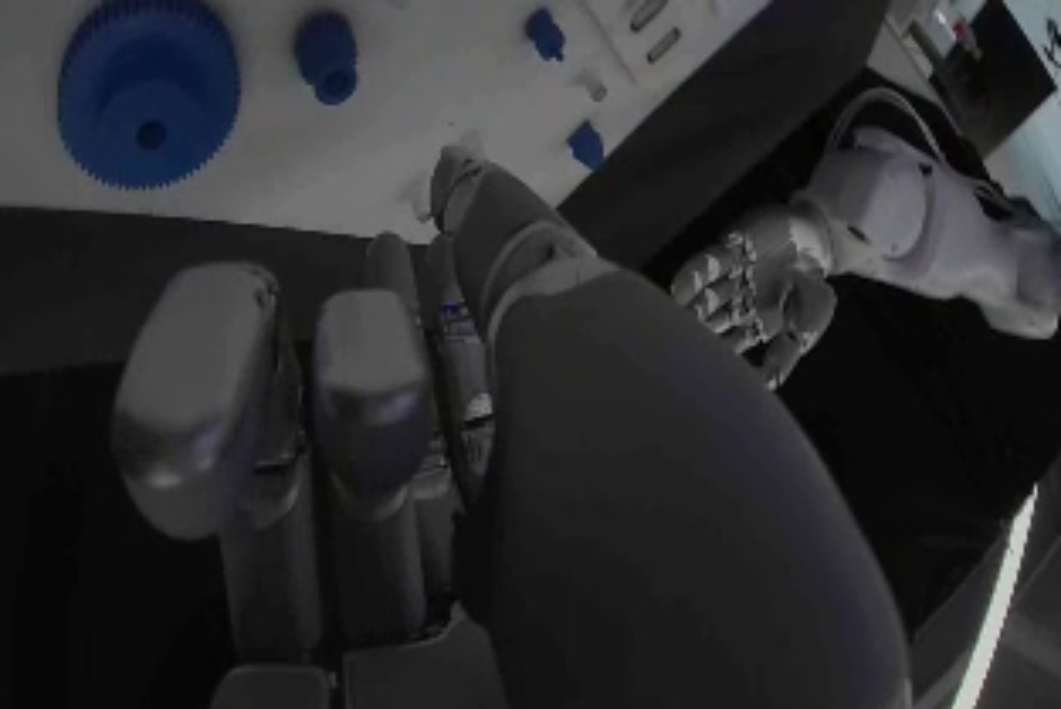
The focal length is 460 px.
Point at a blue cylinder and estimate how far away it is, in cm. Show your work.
Location: (323, 52)
Edge pixels: (327, 11), (327, 103)
Size in the image = 103 - 11 = 92 px
True size ≈ 2.7 cm
Depth = focal length × true size / size in the image = 460 × 2.7 / 92 = 13.5 cm
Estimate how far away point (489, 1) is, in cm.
17.6
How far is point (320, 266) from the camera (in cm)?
24.0
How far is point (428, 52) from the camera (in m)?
0.18
